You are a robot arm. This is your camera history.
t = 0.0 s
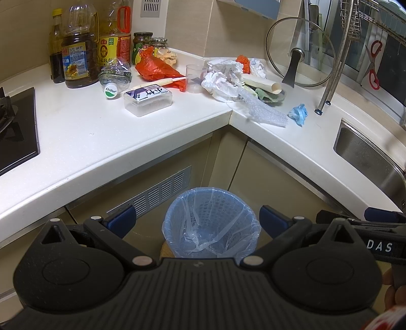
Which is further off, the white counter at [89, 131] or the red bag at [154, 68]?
The red bag
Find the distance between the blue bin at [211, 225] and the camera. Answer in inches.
23.7 in
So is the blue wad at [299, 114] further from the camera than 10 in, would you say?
Yes
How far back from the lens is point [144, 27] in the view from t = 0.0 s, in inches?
21.1 in
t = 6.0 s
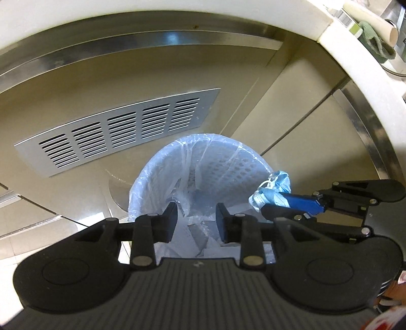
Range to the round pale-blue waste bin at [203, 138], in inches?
11.4 in
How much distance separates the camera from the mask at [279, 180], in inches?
8.1 in
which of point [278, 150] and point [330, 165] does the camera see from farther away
Point [278, 150]
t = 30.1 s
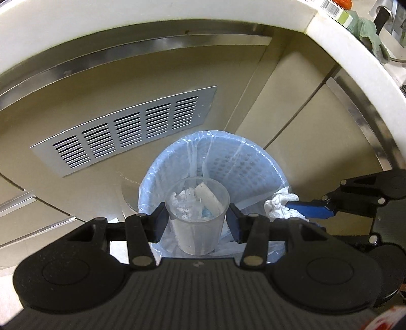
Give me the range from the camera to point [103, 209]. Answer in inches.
15.0 in
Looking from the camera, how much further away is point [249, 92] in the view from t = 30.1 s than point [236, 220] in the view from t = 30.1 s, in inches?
6.0 in
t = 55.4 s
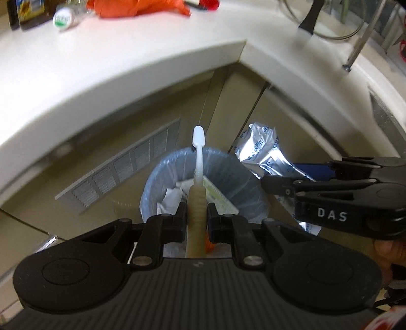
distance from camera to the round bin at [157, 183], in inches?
14.3 in
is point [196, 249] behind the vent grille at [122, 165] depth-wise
No
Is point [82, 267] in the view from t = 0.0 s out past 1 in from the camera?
Yes
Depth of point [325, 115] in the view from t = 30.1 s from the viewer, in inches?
7.9 in
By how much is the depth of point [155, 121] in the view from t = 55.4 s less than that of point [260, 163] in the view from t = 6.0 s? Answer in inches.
1.8 in
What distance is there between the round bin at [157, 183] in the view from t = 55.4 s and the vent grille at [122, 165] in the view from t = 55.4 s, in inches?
4.1 in
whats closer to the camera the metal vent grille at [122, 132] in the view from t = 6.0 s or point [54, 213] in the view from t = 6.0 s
The metal vent grille at [122, 132] in the view from t = 6.0 s
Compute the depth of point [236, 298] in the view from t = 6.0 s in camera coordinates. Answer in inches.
1.7 in
